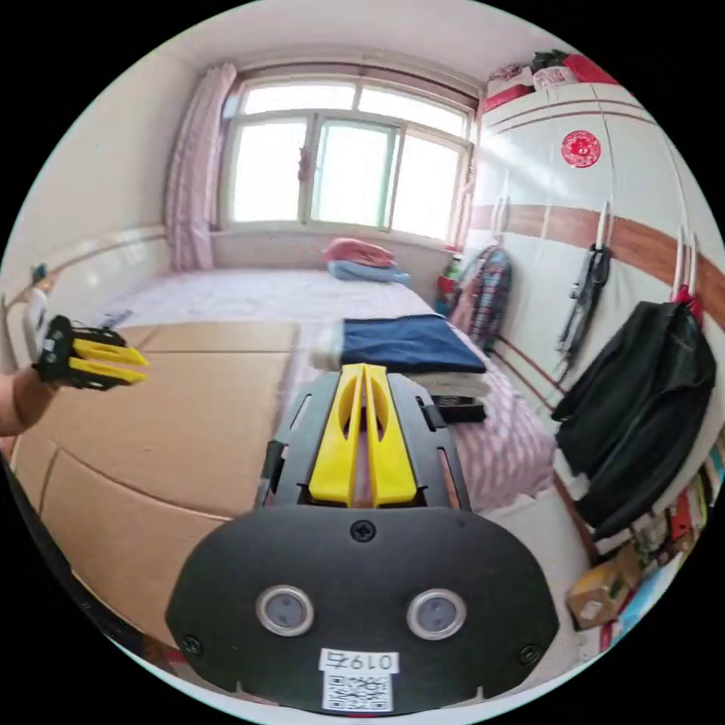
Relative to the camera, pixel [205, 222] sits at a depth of 1.84 meters.
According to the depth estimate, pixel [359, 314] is 1.29 meters from the camera.
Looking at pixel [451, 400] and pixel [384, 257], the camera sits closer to pixel [451, 400].
